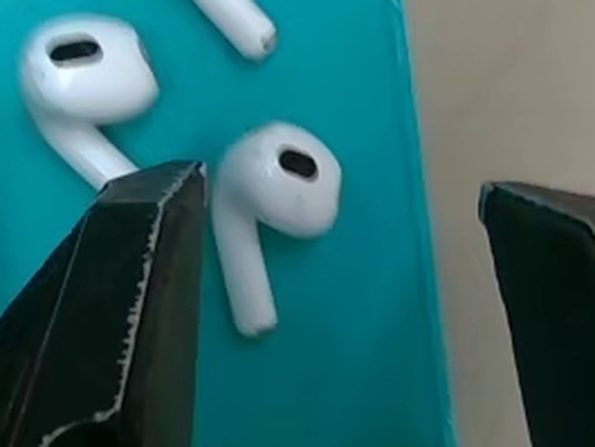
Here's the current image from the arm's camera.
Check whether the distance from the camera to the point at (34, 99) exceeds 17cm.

nope

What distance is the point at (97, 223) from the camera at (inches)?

The depth is 3.1in.

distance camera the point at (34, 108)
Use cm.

About 12.2cm from the camera.

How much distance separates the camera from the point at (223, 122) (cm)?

That's 13.3cm.

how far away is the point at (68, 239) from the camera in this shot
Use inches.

3.1in or so.

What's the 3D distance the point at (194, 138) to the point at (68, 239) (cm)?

About 5.6cm.

